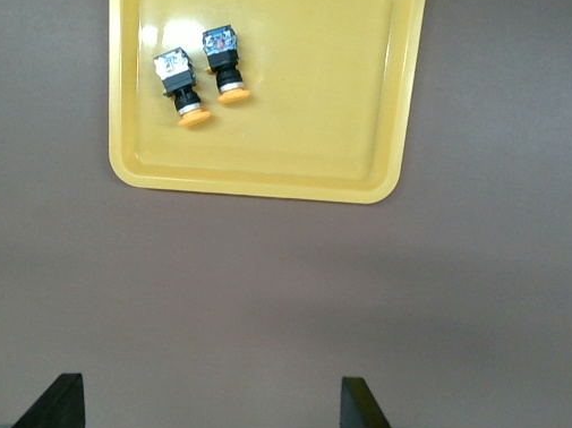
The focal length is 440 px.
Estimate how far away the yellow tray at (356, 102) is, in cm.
48.8
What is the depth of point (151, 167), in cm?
52.7
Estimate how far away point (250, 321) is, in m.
0.568
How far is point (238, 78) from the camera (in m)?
0.480
